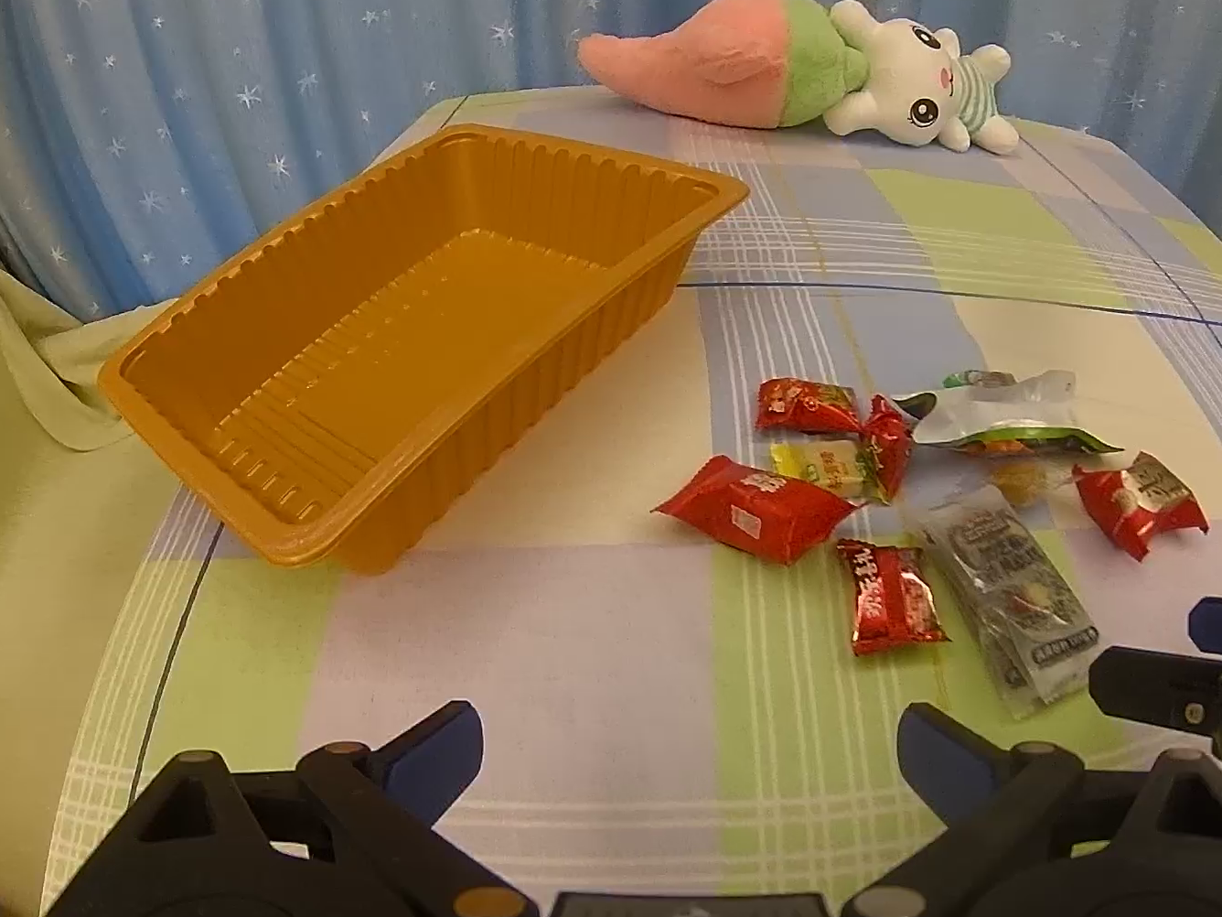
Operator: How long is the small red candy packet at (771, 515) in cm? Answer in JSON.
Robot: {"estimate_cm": 5.4}
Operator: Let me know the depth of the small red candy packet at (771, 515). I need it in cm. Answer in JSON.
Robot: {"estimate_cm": 23.0}
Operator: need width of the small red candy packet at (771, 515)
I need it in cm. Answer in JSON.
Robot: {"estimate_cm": 2.9}
